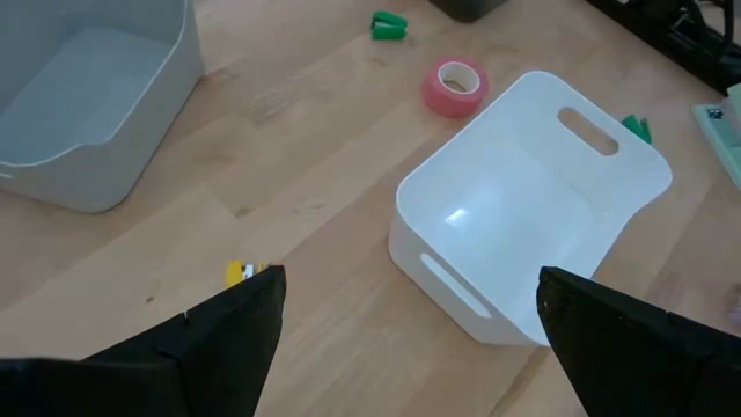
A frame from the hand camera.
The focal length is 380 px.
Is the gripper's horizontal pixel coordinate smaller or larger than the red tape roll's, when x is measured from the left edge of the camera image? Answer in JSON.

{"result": "smaller"}

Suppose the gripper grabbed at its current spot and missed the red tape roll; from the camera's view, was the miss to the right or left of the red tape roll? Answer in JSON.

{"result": "left"}

